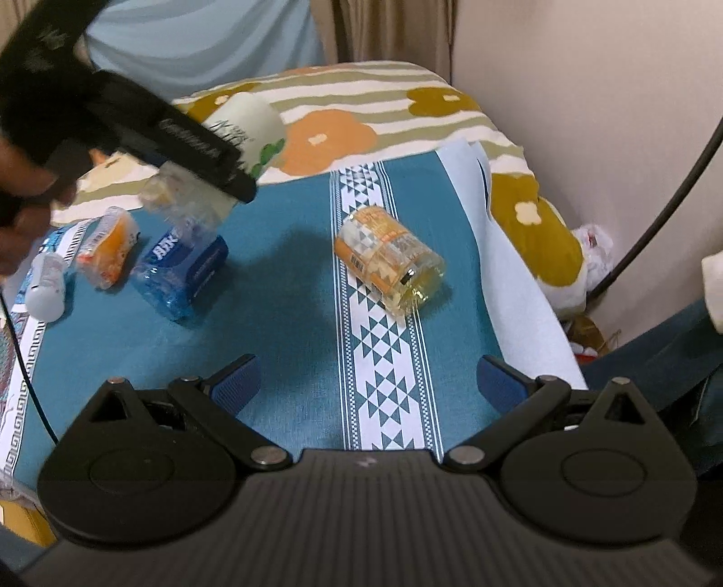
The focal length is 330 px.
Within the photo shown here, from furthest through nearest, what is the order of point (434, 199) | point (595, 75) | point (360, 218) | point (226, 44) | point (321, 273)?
point (226, 44), point (595, 75), point (434, 199), point (321, 273), point (360, 218)

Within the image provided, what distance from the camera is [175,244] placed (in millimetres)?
262

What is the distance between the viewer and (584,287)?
1.612 feet

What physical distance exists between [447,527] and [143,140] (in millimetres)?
164

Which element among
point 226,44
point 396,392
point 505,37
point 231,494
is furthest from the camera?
point 226,44

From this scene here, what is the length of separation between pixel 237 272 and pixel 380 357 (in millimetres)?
164

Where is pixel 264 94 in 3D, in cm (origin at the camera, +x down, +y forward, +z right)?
(-58.8, 93.1, -32.3)

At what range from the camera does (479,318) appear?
272 millimetres

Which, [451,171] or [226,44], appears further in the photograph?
[226,44]

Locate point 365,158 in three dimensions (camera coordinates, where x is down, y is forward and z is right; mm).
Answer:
(-264, 712, 0)

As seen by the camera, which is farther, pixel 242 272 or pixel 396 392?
pixel 242 272

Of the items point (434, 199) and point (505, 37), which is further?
point (505, 37)

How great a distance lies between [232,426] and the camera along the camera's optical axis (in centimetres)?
6.5

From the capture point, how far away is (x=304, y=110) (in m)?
0.859

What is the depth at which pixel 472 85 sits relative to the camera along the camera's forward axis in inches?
41.85

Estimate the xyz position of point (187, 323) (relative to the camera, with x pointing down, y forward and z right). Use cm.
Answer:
(4.3, 28.3, -16.7)

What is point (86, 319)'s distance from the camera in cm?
28.7

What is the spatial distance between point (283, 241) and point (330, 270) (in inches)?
2.55

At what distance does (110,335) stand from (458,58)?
1397 millimetres

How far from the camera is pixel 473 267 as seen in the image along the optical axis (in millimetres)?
305

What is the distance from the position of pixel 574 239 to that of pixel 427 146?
0.372m

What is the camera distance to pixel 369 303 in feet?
0.951

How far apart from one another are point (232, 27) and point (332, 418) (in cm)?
155.9
